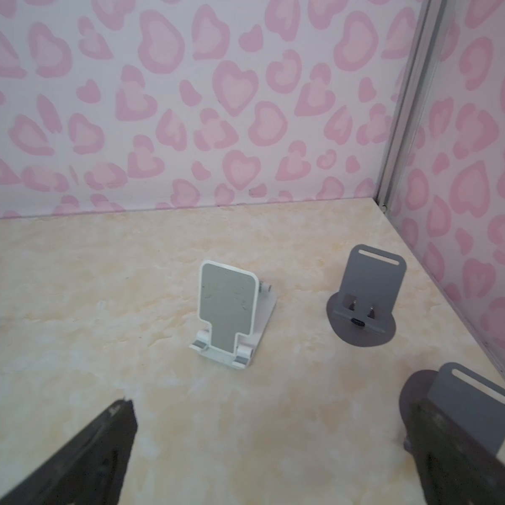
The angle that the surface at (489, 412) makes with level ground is 53 deg.
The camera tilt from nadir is 50 deg.
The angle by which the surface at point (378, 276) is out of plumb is 27 deg.
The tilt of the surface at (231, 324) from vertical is 21 deg.
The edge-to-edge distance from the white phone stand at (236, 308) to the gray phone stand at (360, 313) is 6.7 cm.
